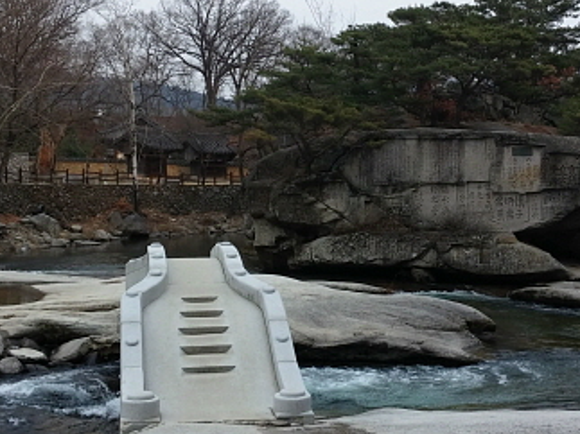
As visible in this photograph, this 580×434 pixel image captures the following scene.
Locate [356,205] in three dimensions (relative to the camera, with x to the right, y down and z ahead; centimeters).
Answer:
(189, -34, 2587)

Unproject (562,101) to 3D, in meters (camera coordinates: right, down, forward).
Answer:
(9.16, -3.90, 30.84)

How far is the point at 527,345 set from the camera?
16364 mm

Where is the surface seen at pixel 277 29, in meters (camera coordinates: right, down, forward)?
(-0.85, -12.61, 60.38)

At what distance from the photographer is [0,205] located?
1505 inches

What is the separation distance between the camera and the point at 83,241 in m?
36.8

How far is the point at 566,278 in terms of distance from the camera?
24.0 m

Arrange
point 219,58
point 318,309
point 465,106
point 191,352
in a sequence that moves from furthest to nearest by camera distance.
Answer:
point 219,58, point 465,106, point 318,309, point 191,352

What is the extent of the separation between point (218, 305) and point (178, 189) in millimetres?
35798

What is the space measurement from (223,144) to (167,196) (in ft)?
33.2

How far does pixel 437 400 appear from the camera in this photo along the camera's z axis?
11.9 m

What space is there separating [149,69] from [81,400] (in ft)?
147

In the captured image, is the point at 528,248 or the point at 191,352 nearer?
the point at 191,352

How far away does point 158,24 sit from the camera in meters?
61.1

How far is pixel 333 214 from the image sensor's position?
26076 mm

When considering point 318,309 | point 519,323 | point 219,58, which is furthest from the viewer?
point 219,58

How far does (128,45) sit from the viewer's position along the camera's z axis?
4661cm

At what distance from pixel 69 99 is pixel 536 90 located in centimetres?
2408

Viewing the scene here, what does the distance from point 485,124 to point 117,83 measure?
22.1 meters

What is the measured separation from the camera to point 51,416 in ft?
34.5

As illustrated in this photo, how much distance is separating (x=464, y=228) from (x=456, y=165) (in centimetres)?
174

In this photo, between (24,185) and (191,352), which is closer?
(191,352)

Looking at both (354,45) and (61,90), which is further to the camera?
(61,90)
